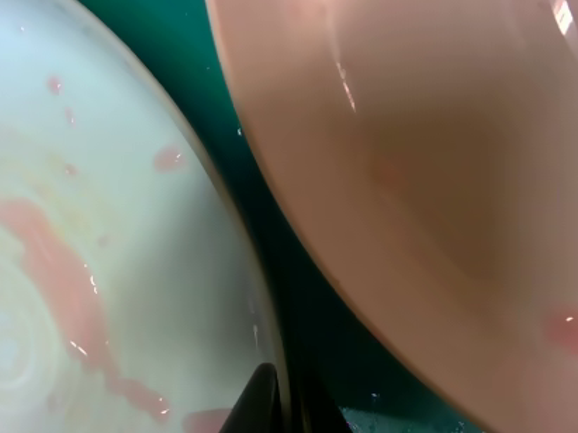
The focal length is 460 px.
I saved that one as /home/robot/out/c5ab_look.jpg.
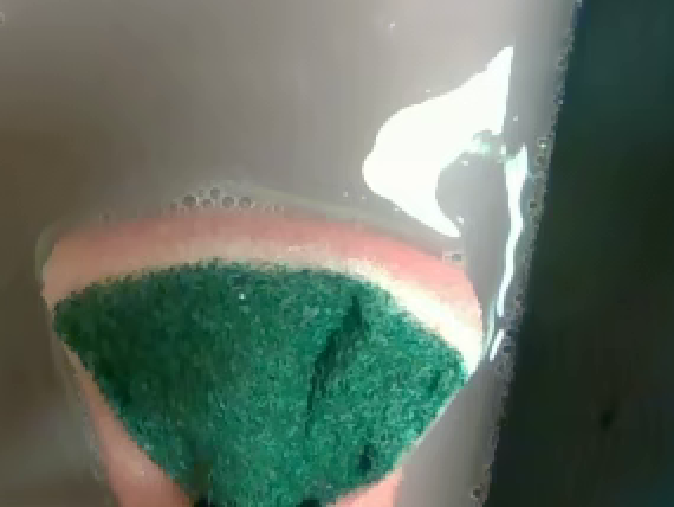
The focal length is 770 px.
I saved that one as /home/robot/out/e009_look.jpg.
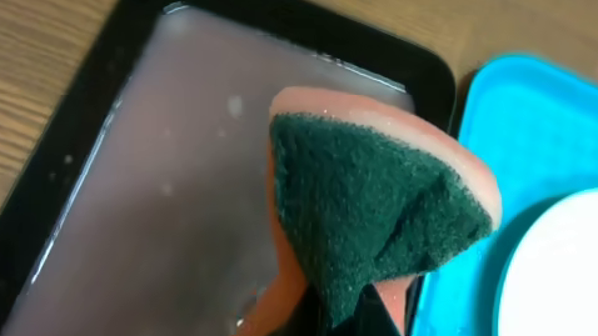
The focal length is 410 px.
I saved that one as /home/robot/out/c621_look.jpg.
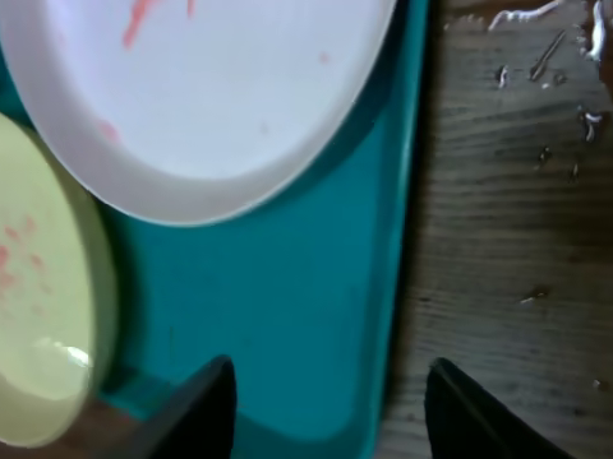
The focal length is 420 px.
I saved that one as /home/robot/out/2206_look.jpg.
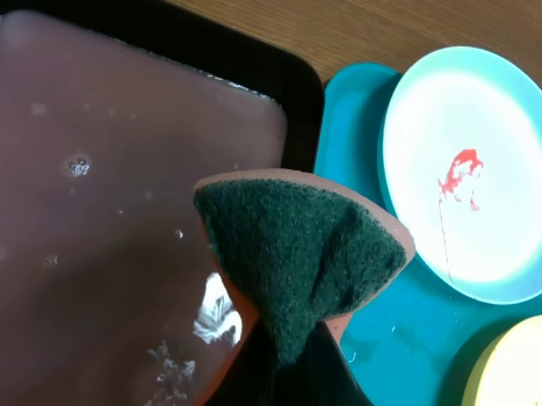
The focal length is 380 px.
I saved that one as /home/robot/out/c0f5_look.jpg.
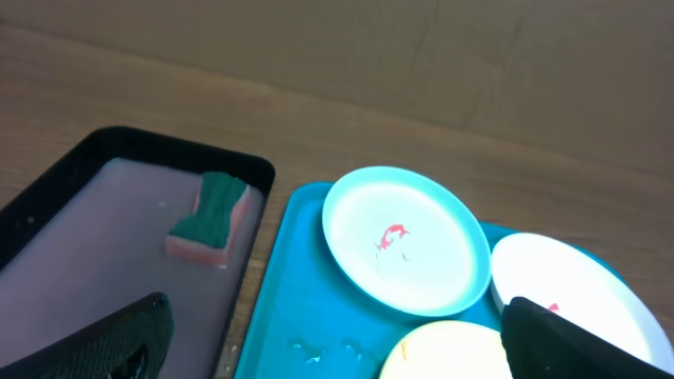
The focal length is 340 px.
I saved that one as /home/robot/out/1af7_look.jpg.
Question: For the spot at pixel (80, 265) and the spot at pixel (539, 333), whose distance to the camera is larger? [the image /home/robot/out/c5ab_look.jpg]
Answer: spot at pixel (80, 265)

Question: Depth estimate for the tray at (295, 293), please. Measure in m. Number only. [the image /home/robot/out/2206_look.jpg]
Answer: 0.163

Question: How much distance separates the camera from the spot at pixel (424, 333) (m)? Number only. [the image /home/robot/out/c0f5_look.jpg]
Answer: 0.241

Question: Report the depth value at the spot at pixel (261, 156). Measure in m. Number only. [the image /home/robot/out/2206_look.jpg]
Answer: 0.155

